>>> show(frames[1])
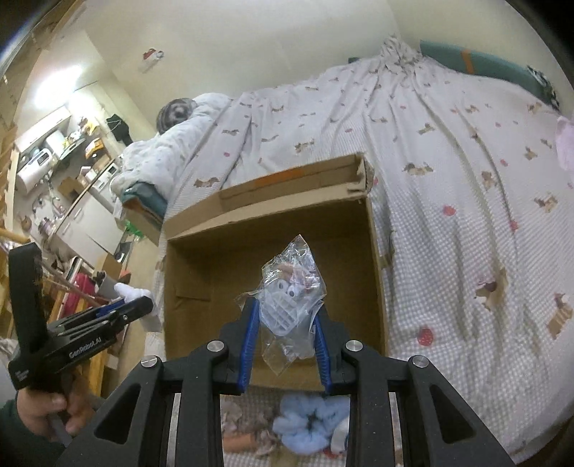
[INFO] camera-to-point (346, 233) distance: 291 millimetres.
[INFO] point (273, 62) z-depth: 1134 millimetres.
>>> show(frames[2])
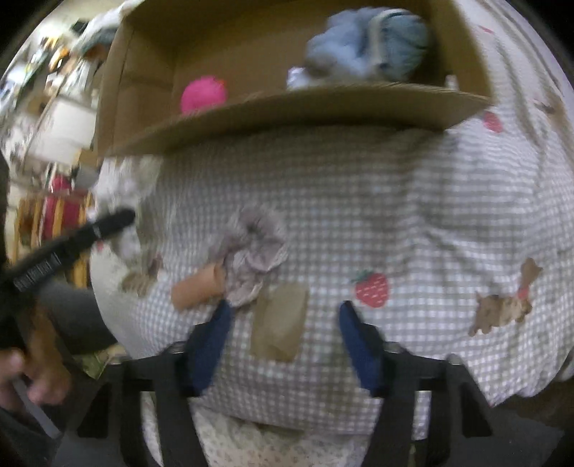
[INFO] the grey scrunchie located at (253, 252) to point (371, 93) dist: 107 millimetres.
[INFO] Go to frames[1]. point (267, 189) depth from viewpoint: 413 millimetres.
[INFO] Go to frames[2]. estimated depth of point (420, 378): 56 millimetres.
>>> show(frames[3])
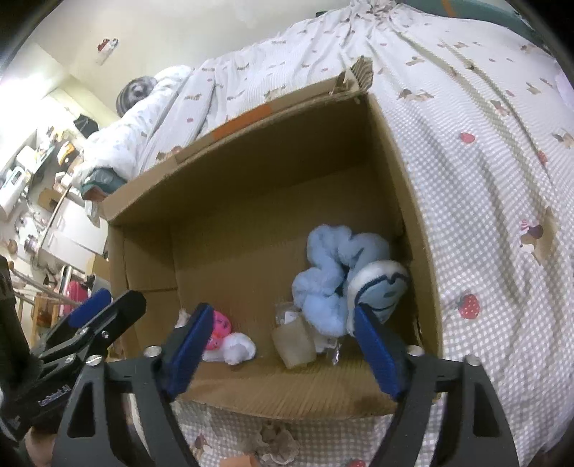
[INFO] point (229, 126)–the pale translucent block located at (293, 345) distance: 302 millimetres.
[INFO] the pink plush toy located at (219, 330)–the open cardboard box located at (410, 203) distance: 206 millimetres.
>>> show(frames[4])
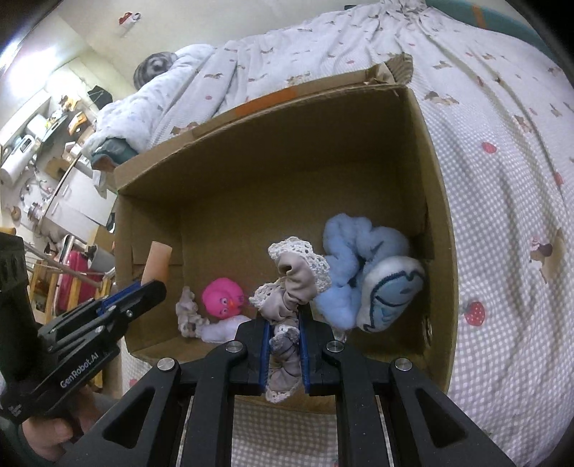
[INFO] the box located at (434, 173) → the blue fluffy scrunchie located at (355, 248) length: 88 millimetres.
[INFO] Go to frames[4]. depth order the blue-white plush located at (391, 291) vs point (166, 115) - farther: Point (166, 115).
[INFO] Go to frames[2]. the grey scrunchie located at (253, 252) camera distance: 135 millimetres.
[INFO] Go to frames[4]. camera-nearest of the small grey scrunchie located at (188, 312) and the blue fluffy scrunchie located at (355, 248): The blue fluffy scrunchie.
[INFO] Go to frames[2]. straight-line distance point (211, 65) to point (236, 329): 245 millimetres.
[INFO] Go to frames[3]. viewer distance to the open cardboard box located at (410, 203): 94 millimetres.
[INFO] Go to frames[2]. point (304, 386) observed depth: 114 millimetres.
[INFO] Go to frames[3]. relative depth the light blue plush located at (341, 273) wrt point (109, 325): 80 millimetres.
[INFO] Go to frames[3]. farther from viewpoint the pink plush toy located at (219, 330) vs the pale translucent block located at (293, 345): The pink plush toy.
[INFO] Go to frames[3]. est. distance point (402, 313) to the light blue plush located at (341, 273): 66 millimetres.
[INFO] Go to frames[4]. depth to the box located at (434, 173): 86 millimetres.
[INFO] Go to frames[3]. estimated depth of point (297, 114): 114 millimetres.
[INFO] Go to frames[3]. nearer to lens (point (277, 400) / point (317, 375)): Point (277, 400).
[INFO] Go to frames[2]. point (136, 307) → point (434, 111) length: 256 millimetres.
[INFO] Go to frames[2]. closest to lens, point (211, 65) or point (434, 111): Point (434, 111).
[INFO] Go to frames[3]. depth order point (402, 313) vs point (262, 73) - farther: Point (262, 73).
